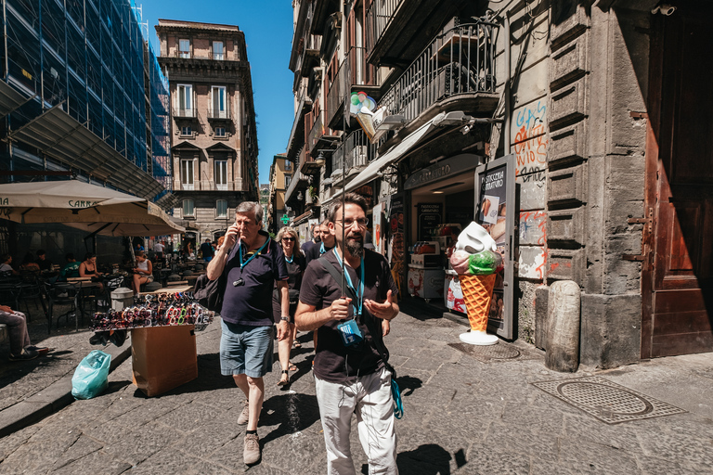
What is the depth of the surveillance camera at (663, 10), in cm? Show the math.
Edges: (652, 9), (674, 11)
Actual size ≈ 23.4 cm
Apparent size = √((674 − 652)² + (11 − 9)²) = 22 px
Focal length ≈ 380 px
Distance = focal length × actual size ÷ apparent size = 380 × 23.4 ÷ 22 = 404.2 cm
